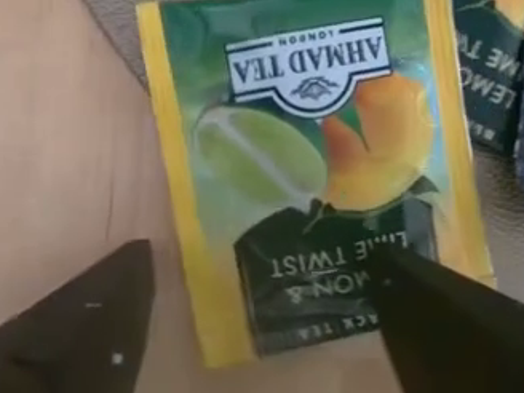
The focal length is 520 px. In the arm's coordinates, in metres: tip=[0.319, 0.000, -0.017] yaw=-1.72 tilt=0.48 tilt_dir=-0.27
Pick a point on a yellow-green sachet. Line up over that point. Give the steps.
Yellow-green sachet: pixel (310, 149)
Going straight down, the gripper lands at: (267, 264)
Error right in the image ≈ 0.007 m
Error up in the image ≈ 0.022 m
Image right, in the arm's axes = (cos(yaw), sin(yaw)) = (cos(-1.72), sin(-1.72)) = (-0.149, -0.989)
Image up, in the arm's axes = (-sin(yaw), cos(yaw)) = (0.989, -0.149)
Move = error right × image right + error up × image up = 0.007 × (-0.149, -0.989) + 0.022 × (0.989, -0.149) = (0.021, -0.010) m
New position = tip + move = (0.319, 0.000) + (0.021, -0.010) = (0.340, -0.010) m
Length of the move = √(0.021² + (-0.010)²) = 0.023 m
Lined up already (within 0.02 m)? 0.023 ≥ 0.02, so no
